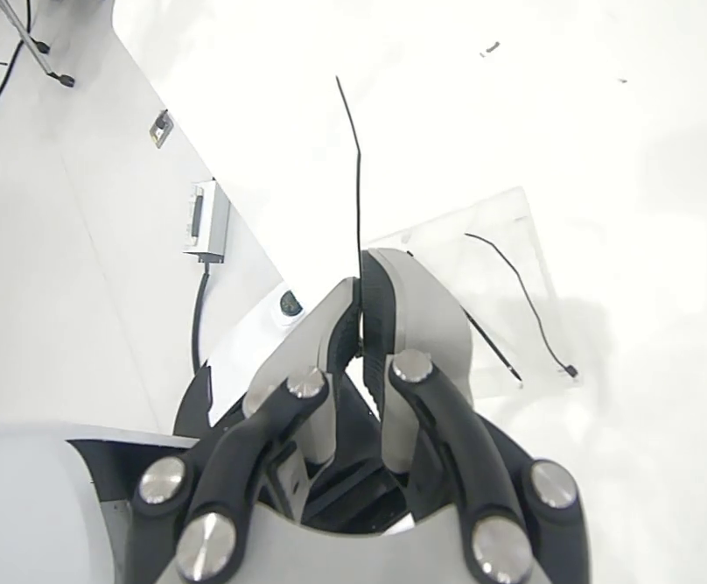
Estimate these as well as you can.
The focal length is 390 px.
The photo places the white table at 555,14 at a depth of 21.3 centimeters.
The spot at pixel 134,337 has a depth from the camera of 155.0 centimeters.
As for the spot at pixel 160,306 and the spot at pixel 632,245, the farther away is the spot at pixel 160,306.
As for the spot at pixel 40,201 and the spot at pixel 642,217, the farther away is the spot at pixel 40,201.
The camera sees the spot at pixel 377,288 at a depth of 11.4 centimeters.
